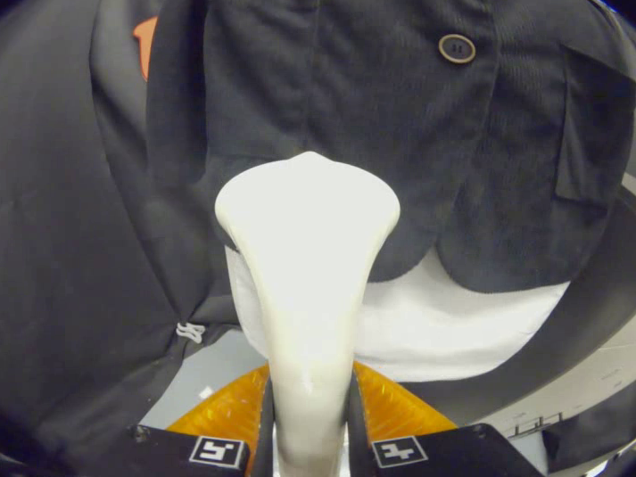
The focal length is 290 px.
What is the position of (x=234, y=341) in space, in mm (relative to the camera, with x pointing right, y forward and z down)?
(-363, 1151, 507)

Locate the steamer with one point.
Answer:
(309, 282)

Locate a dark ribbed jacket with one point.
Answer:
(360,86)

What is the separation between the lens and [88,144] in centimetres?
55.8

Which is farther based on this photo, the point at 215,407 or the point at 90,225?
the point at 90,225

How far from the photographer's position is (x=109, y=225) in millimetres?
691

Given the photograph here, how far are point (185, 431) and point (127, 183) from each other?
2.705 feet

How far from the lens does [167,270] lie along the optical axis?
94.5 centimetres

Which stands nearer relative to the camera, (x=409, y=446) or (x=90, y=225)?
(x=409, y=446)

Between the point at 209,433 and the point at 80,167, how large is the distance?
2.695 ft

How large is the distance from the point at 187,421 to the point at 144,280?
3.170ft

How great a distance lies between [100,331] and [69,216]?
0.463 m

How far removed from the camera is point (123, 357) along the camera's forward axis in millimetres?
839

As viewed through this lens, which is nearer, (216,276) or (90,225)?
(90,225)

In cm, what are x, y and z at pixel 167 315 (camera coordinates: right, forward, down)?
(-59.6, 100.8, 33.8)

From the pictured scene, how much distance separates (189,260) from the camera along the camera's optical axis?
101.0 cm

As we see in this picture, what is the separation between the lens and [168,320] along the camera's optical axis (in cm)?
102.0

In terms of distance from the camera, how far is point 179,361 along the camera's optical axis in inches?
40.04

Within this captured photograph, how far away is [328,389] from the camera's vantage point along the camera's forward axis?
0.340 ft
